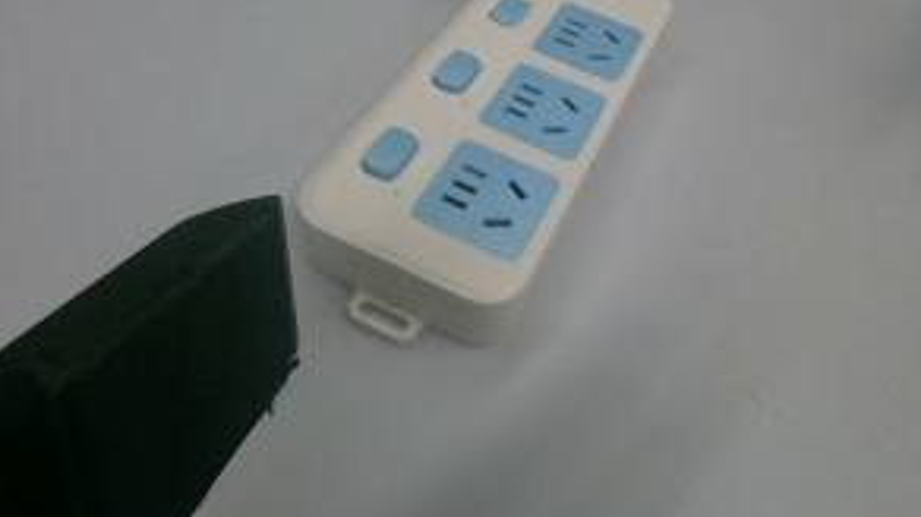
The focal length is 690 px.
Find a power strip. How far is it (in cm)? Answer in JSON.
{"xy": [436, 197], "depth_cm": 20.1}
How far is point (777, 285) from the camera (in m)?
0.24
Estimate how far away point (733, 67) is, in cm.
30.8
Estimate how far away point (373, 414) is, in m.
0.19
